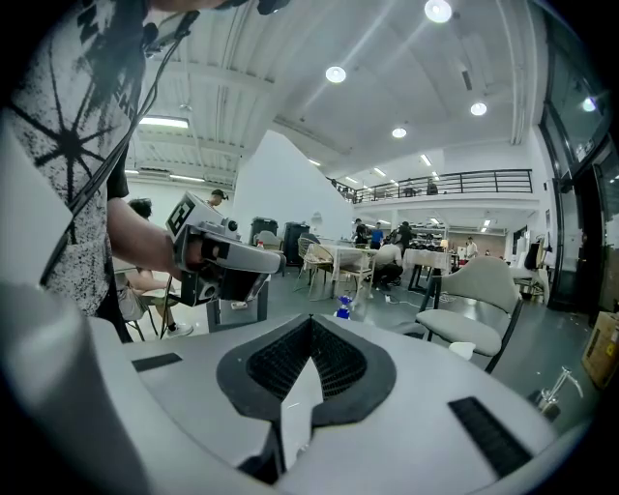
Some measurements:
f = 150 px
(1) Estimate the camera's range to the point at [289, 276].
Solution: About 267 centimetres.
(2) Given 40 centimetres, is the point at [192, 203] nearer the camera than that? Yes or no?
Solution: Yes.
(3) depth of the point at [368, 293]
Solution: About 195 centimetres.
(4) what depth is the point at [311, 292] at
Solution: About 201 centimetres.
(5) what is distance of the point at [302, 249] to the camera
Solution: About 225 centimetres.
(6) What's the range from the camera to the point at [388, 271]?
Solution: About 222 centimetres.
